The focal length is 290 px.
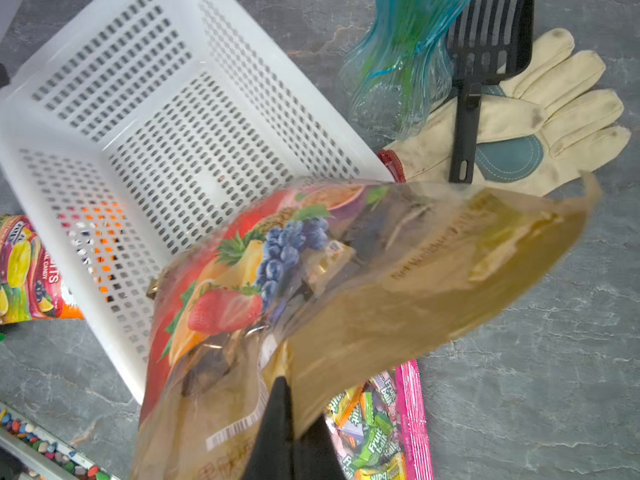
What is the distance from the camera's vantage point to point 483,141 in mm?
331

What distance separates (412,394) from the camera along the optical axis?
0.299 meters

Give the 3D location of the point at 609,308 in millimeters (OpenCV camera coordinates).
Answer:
(287, 64, 324)

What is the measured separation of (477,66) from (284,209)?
0.273 meters

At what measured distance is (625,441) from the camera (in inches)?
12.20

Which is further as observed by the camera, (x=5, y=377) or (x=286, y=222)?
(x=5, y=377)

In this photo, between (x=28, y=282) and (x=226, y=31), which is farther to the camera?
(x=28, y=282)

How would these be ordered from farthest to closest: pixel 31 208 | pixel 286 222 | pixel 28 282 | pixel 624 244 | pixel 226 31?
1. pixel 624 244
2. pixel 28 282
3. pixel 226 31
4. pixel 31 208
5. pixel 286 222

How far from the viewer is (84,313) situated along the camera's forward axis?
20.6 centimetres

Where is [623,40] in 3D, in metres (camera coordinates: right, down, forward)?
(0.338, -0.210, 0.358)

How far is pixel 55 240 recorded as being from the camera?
216 millimetres

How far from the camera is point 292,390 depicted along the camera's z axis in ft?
0.273

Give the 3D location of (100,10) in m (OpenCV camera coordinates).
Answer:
(-0.210, -0.205, 0.247)

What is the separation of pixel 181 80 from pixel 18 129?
0.584 feet

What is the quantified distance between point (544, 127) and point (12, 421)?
2.263ft

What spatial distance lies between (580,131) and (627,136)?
0.041 m

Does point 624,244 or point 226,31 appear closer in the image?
point 226,31

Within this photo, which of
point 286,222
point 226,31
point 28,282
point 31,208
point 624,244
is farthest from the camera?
point 624,244

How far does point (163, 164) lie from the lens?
1.115 feet

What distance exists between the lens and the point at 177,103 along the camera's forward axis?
0.346 m

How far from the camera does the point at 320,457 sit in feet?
0.212

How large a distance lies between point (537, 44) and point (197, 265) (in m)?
0.419

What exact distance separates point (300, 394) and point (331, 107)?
20.6 centimetres
